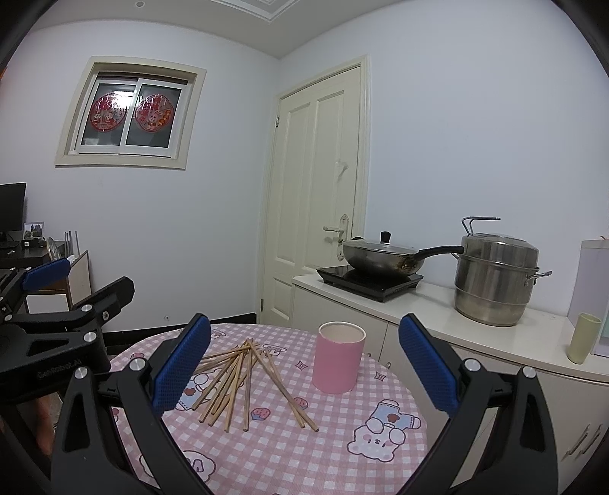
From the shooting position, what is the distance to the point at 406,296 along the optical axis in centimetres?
72.6

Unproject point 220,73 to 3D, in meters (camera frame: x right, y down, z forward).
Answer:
(-0.684, -1.443, 1.457)

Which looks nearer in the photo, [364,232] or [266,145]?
[364,232]

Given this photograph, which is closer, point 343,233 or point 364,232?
point 364,232

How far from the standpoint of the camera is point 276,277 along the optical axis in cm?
180.6

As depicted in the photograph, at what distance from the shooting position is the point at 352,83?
1198 mm

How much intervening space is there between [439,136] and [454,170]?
18.0 centimetres

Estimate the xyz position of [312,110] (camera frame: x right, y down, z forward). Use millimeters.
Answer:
(68, -978, 1477)

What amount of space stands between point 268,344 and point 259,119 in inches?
72.96

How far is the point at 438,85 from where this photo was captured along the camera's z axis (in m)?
0.805

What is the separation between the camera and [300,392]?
34.9cm

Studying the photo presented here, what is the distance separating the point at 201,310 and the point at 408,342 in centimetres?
187.7

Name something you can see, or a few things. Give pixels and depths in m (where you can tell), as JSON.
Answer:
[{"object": "white counter", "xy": [438, 316], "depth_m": 0.555}, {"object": "steel steamer pot", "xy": [495, 282], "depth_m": 0.455}, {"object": "pink checked tablecloth", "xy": [289, 457]}, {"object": "pink cup", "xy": [339, 357], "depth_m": 0.338}, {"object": "lidded wok", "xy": [381, 257], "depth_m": 0.721}]

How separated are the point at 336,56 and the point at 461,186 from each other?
4.241ft

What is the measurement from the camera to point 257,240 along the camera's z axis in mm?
1945

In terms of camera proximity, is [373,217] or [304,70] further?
[304,70]

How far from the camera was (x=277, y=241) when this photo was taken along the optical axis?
177.9 cm

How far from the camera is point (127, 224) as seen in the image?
4.142 feet
